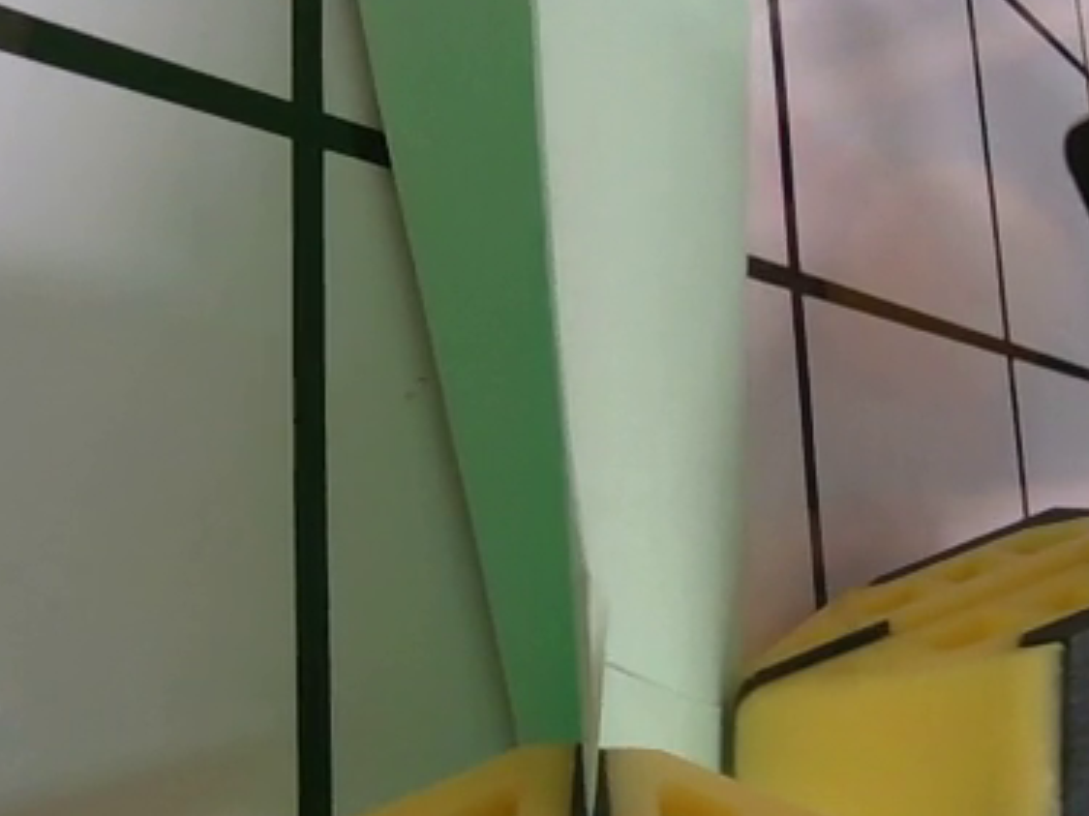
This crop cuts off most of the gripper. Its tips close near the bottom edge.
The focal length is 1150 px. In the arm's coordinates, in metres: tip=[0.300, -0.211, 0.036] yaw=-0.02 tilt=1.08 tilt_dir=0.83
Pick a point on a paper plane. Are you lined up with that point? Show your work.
Paper plane: at (625, 201)
Where the gripper would land if lowered vertically: (361, 784)
Error right in the picture: about 0.035 m
Error up in the picture: about 0.071 m
Picture right, in the arm's axes = (cos(yaw), sin(yaw)) = (cos(-0.02), sin(-0.02)) = (1.000, -0.020)
Picture up, in the arm's axes = (-sin(yaw), cos(yaw)) = (0.020, 1.000)
Move = error right * picture right + error up * picture up = 0.035 * (1.000, -0.020) + 0.071 * (0.020, 1.000) = (0.036, 0.070) m
Target = tip + move = (0.300, -0.211) + (0.036, 0.070) = (0.336, -0.141) m
Distance to move = sqrt(0.036^2 + 0.070^2) = 0.079 m
Lined up (within 0.02 m)? 0.079 >= 0.02, so no
